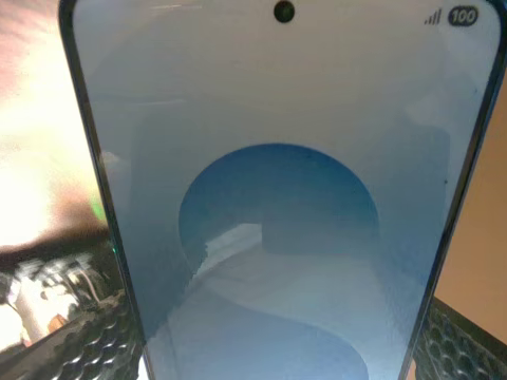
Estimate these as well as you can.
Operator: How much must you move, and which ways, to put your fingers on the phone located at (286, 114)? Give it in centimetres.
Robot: 0.2 centimetres to the right; 5.7 centimetres up; 0.8 centimetres back.
